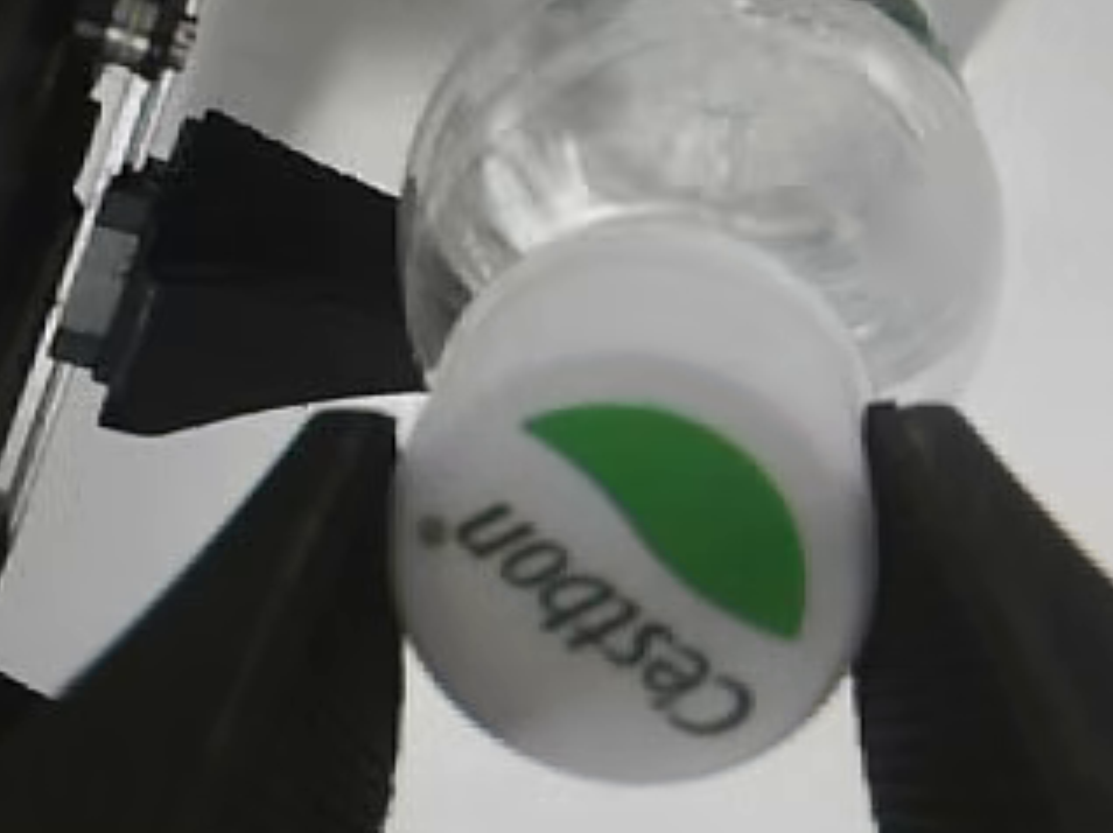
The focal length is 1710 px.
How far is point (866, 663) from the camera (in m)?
0.12
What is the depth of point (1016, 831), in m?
0.08
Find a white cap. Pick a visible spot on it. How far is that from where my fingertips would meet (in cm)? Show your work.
Where the fingertips would meet: pixel (635, 538), depth ≈ 12.1 cm
White cap: pixel (631, 540), depth ≈ 10.6 cm
Ahead = object depth - fingertip depth = 10.6 - 12.1 = -1.5 cm
Right of the fingertips ≈ 0.0 cm
Down from the fingertips ≈ -0.3 cm
Total distance = √(ahead² + right² + down²) = √((-1.5)² + 0.0² + (-0.3)²) = 1.5 cm
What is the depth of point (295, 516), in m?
0.10
